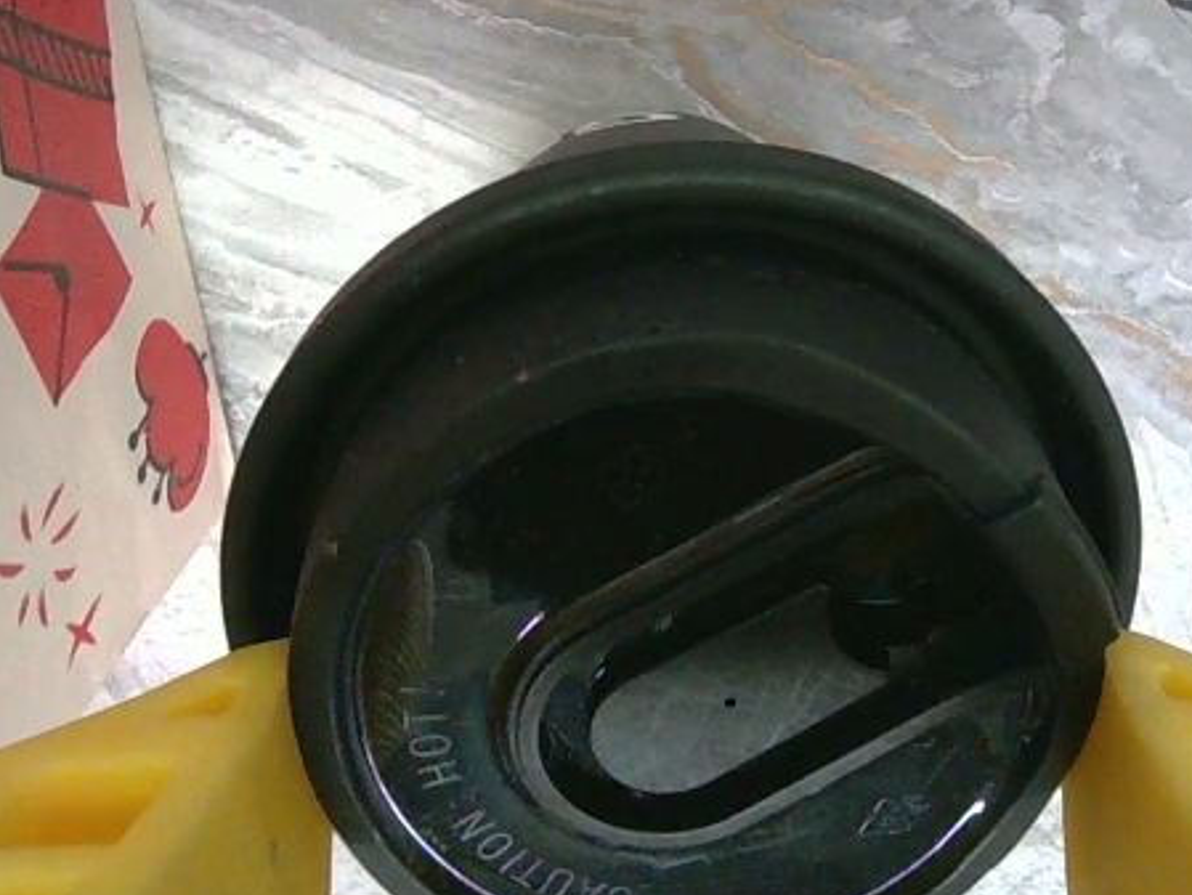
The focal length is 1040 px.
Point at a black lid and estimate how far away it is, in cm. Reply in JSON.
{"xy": [696, 487], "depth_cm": 8.4}
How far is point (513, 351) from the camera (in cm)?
8.0
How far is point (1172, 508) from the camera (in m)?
0.237
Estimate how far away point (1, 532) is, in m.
0.136
